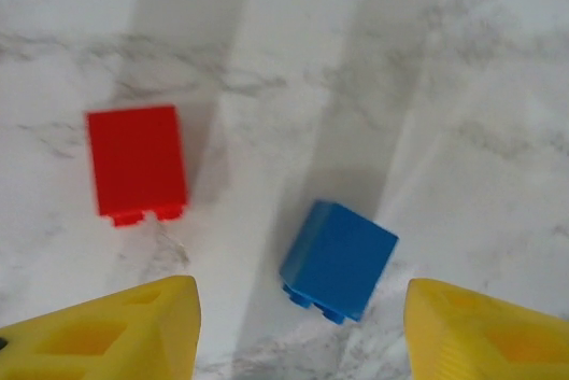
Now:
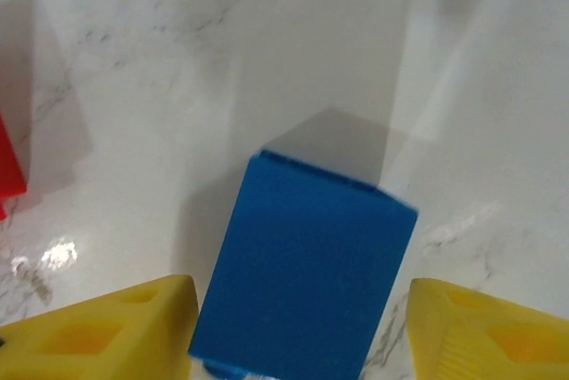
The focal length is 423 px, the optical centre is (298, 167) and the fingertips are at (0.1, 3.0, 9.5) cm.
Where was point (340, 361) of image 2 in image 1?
[353, 301]
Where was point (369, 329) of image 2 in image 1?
[366, 294]
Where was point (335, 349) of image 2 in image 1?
[353, 295]
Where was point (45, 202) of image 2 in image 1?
[197, 210]
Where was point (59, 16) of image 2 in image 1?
[227, 114]
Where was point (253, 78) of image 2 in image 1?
[319, 161]
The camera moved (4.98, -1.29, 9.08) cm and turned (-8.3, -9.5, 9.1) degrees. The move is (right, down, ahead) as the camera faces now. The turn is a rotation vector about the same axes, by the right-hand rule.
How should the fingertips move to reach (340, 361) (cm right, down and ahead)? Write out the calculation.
Same point in image 1: (353, 301)
Lens distortion: small
With the camera's turn undone = (353, 301) rotated by (8.3, 9.5, -9.1) degrees = (439, 224)
Shift in y = 224 − 361 = -137 px
Pixels from centre = 224 − 167 = 57 px
Depth = (focal length × move down − pixels from centre × move ahead) ÷ shift = (423 × (-1.29) − 57 × 9.08) ÷ (-137) = (-545.67 − 517.56) ÷ (-137) = -1063.23 ÷ (-137) = 7.8 cm
Right of the camera = (x − centre x) × depth ÷ focal length = (340 − 298) × 7.8 ÷ 423 = 0.8 cm
Down from the camera = (y − centre y) × depth ÷ focal length = (361 − 167) × 7.8 ÷ 423 = 3.6 cm
Offset = (right, down, depth) − fingertips = (0.8, 3.6, 7.8) − (0.1, 3.0, 9.5) = (0.7, 0.6, -1.7) cm
Between the fingers? yes
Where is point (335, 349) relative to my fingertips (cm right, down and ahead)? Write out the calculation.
Same point in image 1: (353, 295)
Lens distortion: small
With the camera's turn undone = (353, 295) rotated by (8.3, 9.5, -9.1) degrees = (439, 218)
Shift in y = 218 − 349 = -131 px
Pixels from centre = 218 − 167 = 51 px
Depth = (focal length × move down − pixels from centre × move ahead) ÷ shift = (423 × (-1.29) − 51 × 9.08) ÷ (-131) = (-545.67 − 463.08) ÷ (-131) = -1008.75 ÷ (-131) = 7.7 cm
Right of the camera = (x − centre x) × depth ÷ focal length = (335 − 298) × 7.7 ÷ 423 = 0.7 cm
Down from the camera = (y − centre y) × depth ÷ focal length = (349 − 167) × 7.7 ÷ 423 = 3.3 cm
Offset = (right, down, depth) − fingertips = (0.7, 3.3, 7.7) − (0.1, 3.0, 9.5) = (0.6, 0.3, -1.8) cm
Between the fingers? yes
